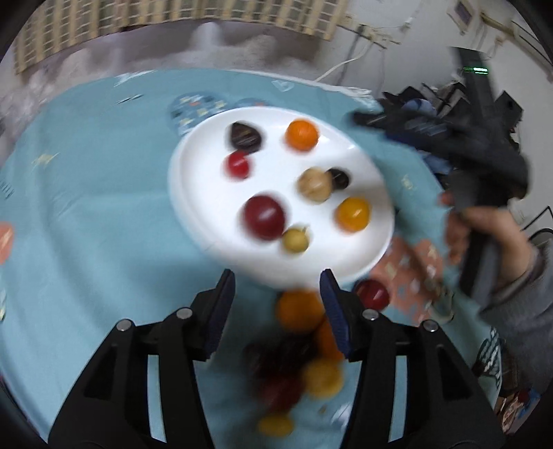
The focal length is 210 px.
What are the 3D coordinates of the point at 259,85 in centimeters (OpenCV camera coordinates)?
(-3.5, -27.7, 37.6)

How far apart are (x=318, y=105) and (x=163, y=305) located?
43.1 centimetres

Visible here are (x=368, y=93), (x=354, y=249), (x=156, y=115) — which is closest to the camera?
(x=354, y=249)

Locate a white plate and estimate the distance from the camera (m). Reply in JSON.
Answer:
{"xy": [207, 193], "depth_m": 0.207}

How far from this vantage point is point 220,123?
0.244m

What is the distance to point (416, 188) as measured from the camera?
0.323 meters

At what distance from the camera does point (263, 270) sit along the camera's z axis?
0.161m

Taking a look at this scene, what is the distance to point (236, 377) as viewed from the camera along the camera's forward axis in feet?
0.434

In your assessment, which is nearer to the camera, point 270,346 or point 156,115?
point 270,346

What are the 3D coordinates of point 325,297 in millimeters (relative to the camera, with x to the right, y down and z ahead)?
(25, 40, 101)

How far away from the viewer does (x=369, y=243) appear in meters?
0.213

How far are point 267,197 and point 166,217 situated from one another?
0.329 feet

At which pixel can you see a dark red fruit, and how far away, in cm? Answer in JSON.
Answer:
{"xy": [264, 217], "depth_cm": 17.3}

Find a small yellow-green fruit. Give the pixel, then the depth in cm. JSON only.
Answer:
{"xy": [294, 240], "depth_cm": 18.1}

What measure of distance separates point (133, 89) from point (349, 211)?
1.408 ft

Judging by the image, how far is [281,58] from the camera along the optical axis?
2.529 ft

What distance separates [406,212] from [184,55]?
96.5 cm

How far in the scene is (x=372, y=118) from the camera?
0.156 m

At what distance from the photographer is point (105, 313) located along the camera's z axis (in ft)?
0.404

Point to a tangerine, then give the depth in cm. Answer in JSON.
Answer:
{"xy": [301, 135], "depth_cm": 25.9}

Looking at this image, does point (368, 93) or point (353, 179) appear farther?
point (368, 93)
